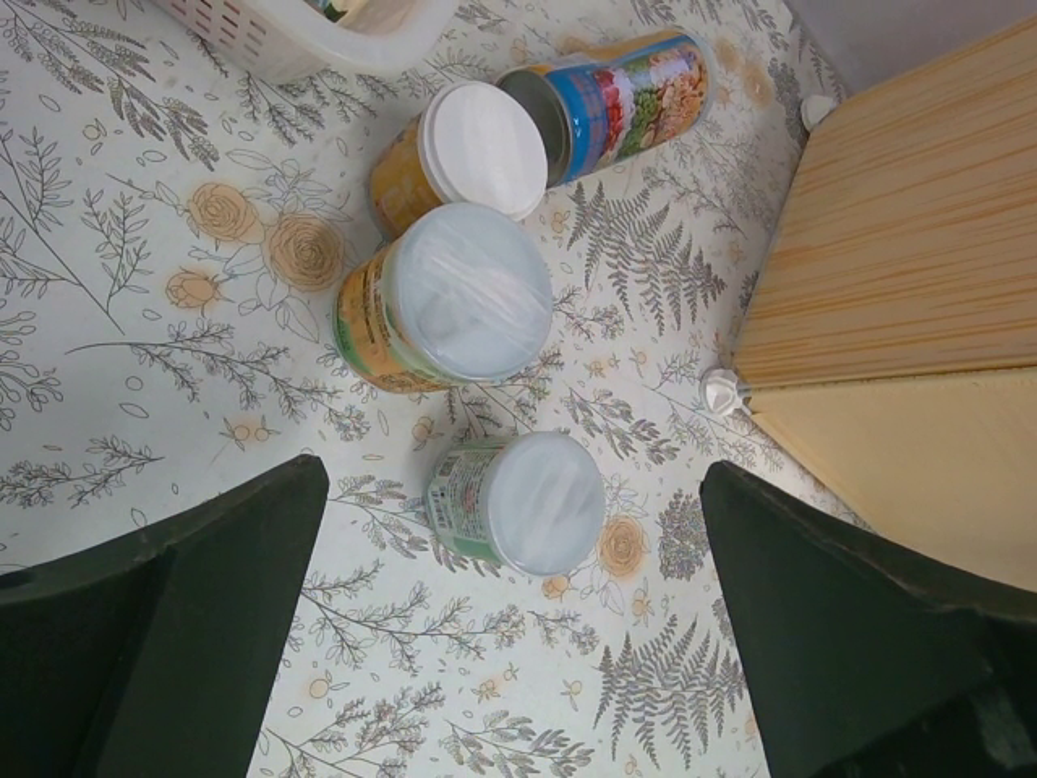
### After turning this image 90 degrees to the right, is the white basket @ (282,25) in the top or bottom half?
Top

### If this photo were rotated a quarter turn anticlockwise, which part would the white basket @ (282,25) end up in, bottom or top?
Bottom

